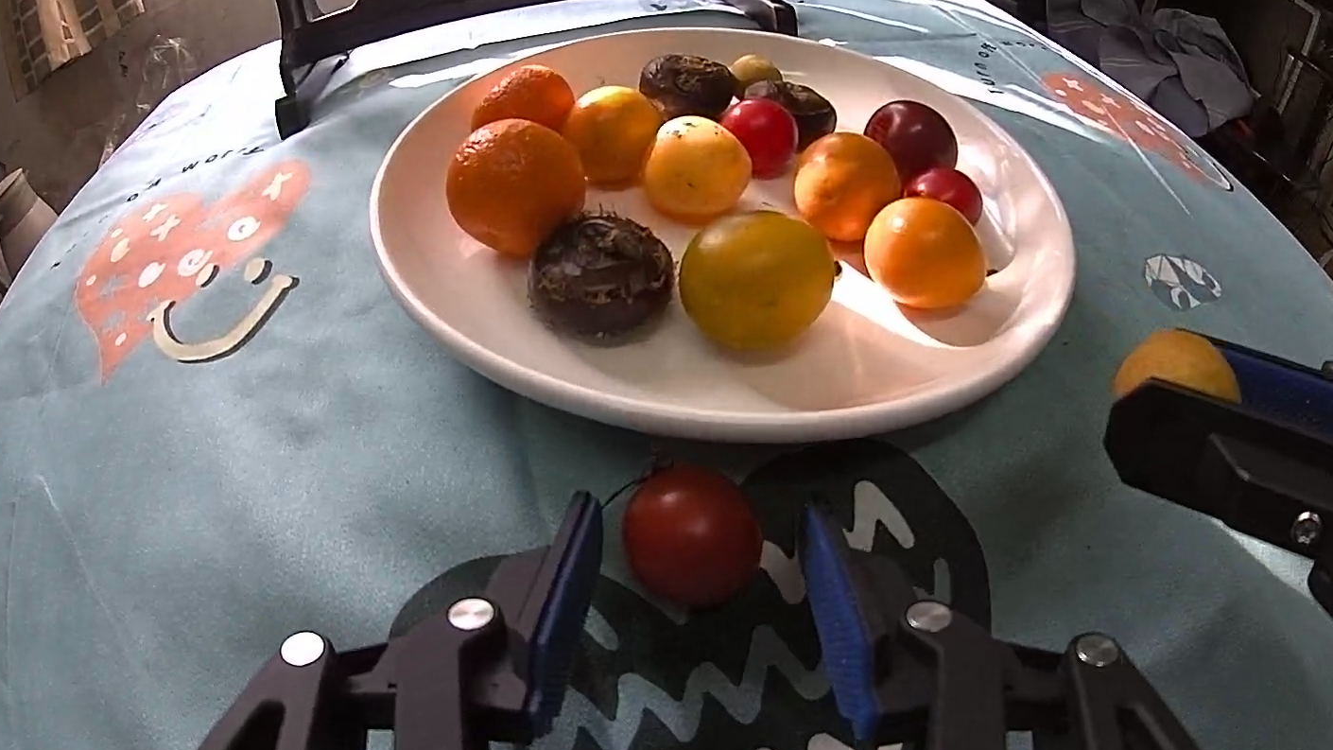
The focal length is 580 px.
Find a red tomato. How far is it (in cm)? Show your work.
Location: (689, 527)
Edge pixels: (631, 567), (750, 507)
Apparent size = sqrt((750 - 631)^2 + (567 - 507)^2) = 133 px
Actual size ≈ 2.8 cm
Depth = focal length * actual size / apparent size = 580 * 2.8 / 133 = 12.2 cm
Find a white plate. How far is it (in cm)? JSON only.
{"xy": [874, 369], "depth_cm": 16.1}
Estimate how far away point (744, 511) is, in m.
0.118
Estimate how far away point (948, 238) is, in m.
0.157
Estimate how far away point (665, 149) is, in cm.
18.3
